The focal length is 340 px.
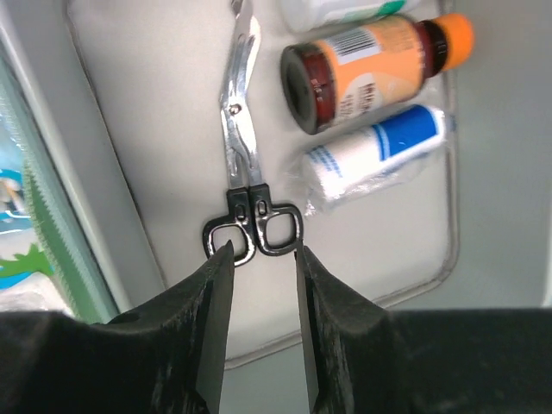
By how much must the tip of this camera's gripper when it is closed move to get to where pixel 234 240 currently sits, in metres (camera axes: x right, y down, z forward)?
(-0.021, -0.001, 0.056)

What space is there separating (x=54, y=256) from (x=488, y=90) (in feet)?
0.763

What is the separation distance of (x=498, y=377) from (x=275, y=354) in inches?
8.75

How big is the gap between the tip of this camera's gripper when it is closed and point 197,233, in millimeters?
65

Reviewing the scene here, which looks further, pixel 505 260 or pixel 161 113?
pixel 505 260

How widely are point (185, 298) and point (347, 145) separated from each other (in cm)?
12.9

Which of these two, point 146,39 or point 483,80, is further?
point 483,80

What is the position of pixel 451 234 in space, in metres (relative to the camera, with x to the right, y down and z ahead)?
(0.131, 0.019, 0.254)

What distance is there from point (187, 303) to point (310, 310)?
0.033 meters

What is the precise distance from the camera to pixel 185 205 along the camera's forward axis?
0.192 metres

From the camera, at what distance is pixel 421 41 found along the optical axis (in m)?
0.162

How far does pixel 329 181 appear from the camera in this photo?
7.17 inches

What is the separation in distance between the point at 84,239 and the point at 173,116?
8.9 cm

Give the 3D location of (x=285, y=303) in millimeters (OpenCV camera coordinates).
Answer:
(5, 64, 230)

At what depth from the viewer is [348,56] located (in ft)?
0.504

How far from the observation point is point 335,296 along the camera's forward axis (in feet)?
0.294

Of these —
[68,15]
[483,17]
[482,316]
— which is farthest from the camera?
[483,17]

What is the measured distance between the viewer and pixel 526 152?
0.600 feet

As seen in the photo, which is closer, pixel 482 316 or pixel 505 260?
pixel 482 316

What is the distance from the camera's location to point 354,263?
0.782 feet

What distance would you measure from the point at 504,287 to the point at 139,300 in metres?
0.220

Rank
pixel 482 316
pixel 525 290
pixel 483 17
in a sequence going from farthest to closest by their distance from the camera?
1. pixel 525 290
2. pixel 483 17
3. pixel 482 316

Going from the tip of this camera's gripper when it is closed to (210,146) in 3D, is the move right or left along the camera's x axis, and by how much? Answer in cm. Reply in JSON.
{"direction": "left", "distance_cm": 3.2}

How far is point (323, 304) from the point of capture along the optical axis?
3.27 inches

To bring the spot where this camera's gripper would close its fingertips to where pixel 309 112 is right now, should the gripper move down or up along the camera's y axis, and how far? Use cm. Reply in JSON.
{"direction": "up", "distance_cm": 6.7}

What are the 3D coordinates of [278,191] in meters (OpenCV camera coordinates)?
(0.000, -0.011, 0.205)

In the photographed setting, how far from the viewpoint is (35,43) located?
4.15 inches
